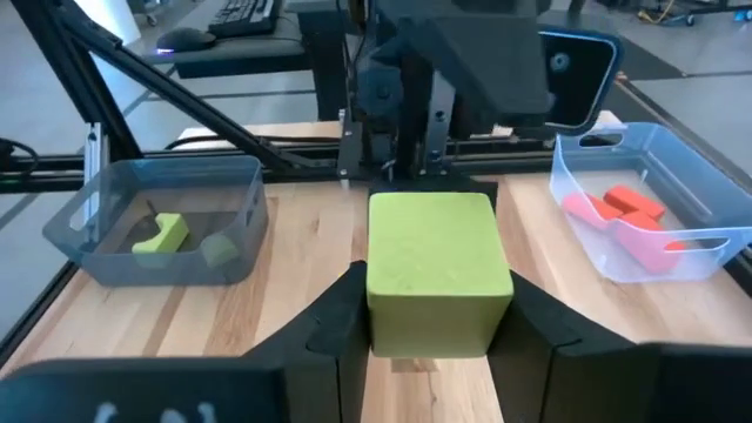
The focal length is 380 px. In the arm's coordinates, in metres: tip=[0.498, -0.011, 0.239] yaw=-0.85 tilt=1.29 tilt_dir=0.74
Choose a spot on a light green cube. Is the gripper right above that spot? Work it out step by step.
Light green cube: at (437, 273)
Going straight down, the gripper lands at: (416, 280)
Error right in the image: about 0.003 m
Error up in the image: about -0.020 m
Image right, in the arm's axes = (cos(yaw), sin(yaw)) = (cos(-0.85), sin(-0.85)) = (0.660, -0.751)
Image up, in the arm's axes = (-sin(yaw), cos(yaw)) = (0.751, 0.660)
Move = error right * image right + error up * image up = 0.003 * (0.660, -0.751) + (-0.020) * (0.751, 0.660) = (-0.013, -0.015) m
New position = tip + move = (0.498, -0.011) + (-0.013, -0.015) = (0.485, -0.026) m
Length of the move = sqrt((-0.013)^2 + (-0.015)^2) = 0.01985 m
Lined up (within 0.02 m)? 0.01985 < 0.02, so yes
